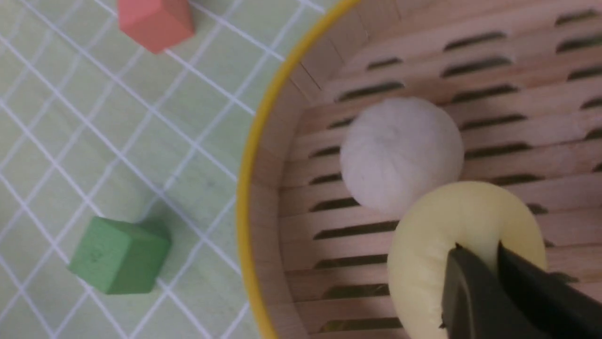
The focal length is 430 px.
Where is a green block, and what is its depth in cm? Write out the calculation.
Position in the image: (122, 250)
Edge pixels: (83, 236), (160, 269)
Span in the image = √((160 - 83)² + (269 - 236)²) = 84 px
True span ≈ 4.8 cm
Distance from the camera = focal length × true span / span in the image = 430 × 4.8 / 84 = 24.6 cm
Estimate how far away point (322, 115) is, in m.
0.227
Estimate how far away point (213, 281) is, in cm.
25.3
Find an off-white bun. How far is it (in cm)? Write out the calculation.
Position in the image: (402, 149)
Edge pixels: (347, 187), (450, 118)
Span in the image = √((450 - 347)² + (187 - 118)²) = 124 px
True span ≈ 5.2 cm
Distance from the camera = focal length × true span / span in the image = 430 × 5.2 / 124 = 18.0 cm
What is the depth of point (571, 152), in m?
0.181
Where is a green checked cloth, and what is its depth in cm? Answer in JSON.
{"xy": [126, 119], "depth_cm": 31.7}
